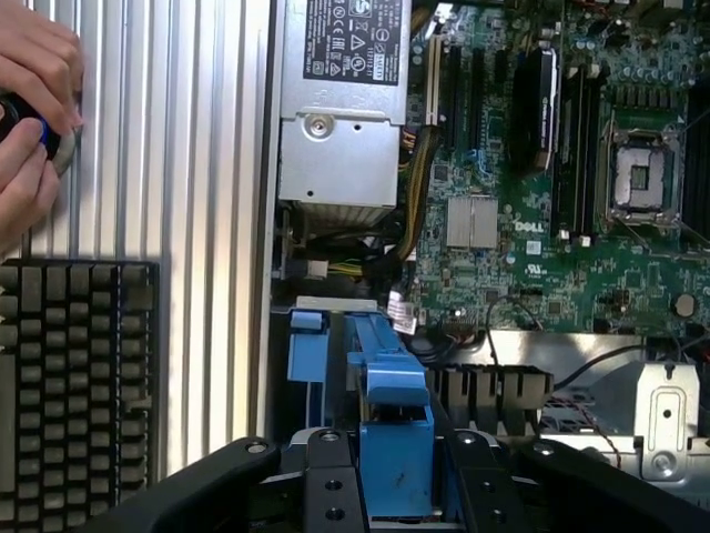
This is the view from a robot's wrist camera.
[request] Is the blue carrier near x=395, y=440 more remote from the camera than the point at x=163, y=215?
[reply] no
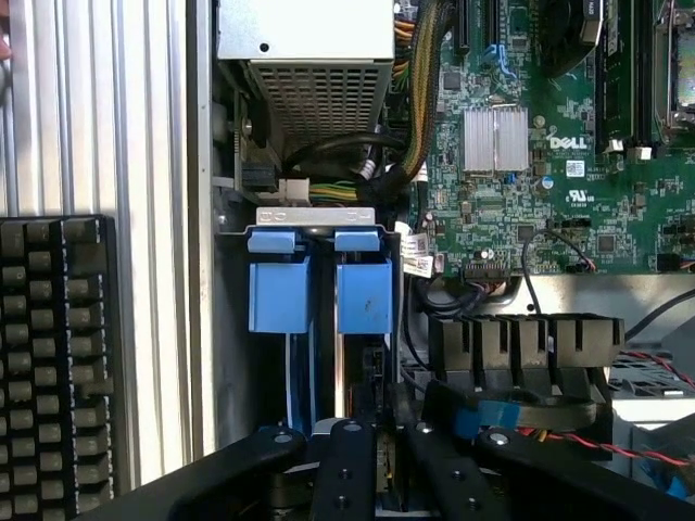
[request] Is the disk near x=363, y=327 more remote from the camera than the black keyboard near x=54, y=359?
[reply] no
